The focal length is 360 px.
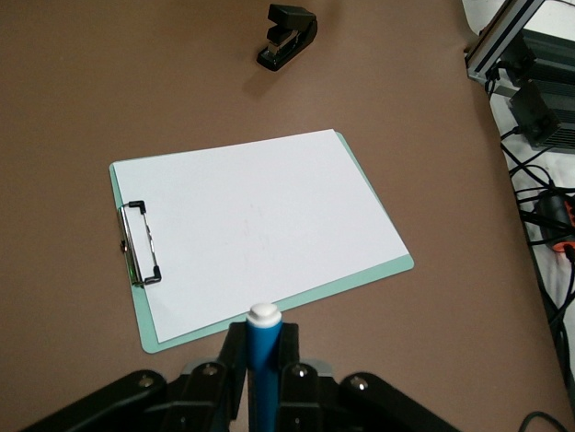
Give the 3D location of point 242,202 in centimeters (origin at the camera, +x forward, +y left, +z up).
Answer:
(41.9, 5.3, 1.6)

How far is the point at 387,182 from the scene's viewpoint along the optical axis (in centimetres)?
48.9

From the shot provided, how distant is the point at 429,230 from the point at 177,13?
0.528 m

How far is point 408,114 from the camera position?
580 millimetres

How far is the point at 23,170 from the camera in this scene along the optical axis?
0.381 meters

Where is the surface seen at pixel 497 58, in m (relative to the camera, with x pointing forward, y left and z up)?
(0.672, -0.400, 0.301)

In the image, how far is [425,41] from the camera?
28.37 inches

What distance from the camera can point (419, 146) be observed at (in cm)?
54.3

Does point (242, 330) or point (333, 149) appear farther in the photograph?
point (333, 149)

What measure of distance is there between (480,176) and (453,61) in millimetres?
300

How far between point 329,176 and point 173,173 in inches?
7.74

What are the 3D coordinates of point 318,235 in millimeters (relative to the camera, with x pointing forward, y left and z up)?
(418, -37, -23)

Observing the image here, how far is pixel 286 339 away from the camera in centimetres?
14.3

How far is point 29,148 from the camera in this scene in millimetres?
396

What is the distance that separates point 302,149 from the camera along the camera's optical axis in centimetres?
48.6

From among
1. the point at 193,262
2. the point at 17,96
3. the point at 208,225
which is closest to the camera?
the point at 193,262

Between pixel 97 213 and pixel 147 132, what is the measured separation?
0.415 ft

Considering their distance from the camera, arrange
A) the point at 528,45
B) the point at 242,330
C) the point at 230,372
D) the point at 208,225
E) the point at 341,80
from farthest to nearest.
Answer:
1. the point at 528,45
2. the point at 341,80
3. the point at 208,225
4. the point at 242,330
5. the point at 230,372

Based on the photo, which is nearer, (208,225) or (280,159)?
(208,225)

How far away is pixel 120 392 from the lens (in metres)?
0.106

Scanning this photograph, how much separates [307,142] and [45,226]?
32.4cm

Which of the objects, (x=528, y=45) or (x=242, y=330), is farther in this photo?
(x=528, y=45)

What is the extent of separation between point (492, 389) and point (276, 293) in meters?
0.247
